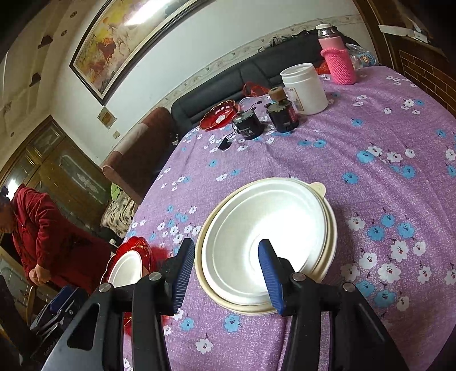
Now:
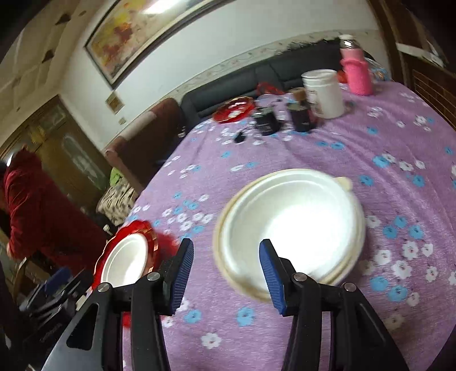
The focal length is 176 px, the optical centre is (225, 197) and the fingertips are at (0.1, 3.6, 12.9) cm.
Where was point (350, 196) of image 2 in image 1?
[323, 203]
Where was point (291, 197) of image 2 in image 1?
[267, 207]
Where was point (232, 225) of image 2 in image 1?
[211, 240]
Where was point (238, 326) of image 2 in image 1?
[226, 332]
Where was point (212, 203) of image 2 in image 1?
[201, 214]
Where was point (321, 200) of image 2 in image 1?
[295, 209]
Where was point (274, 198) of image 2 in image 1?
[252, 208]
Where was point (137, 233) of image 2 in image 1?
[134, 250]
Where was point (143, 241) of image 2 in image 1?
[139, 258]
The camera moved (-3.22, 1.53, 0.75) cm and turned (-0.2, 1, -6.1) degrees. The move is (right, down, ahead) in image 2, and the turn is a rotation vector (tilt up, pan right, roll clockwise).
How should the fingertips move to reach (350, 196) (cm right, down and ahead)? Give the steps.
In image 1: (323, 203)
Lens distortion: too large to triangulate
Depth ≈ 13.2 cm
Right of the camera ≈ 11.6 cm
Down from the camera ≈ 0.0 cm
Offset = (right, down, depth) - fingertips = (11.6, 0.0, 13.2) - (0.1, 3.6, 12.9) = (11.5, -3.6, 0.3) cm
Is that point where the fingertips would close? no
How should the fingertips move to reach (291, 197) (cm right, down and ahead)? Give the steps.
In image 1: (267, 207)
Lens distortion: too large to triangulate
Depth ≈ 19.2 cm
Right of the camera ≈ 7.6 cm
Down from the camera ≈ 0.1 cm
Offset = (right, down, depth) - fingertips = (7.6, 0.1, 19.2) - (0.1, 3.6, 12.9) = (7.5, -3.5, 6.3) cm
Is that point where the fingertips would close? no
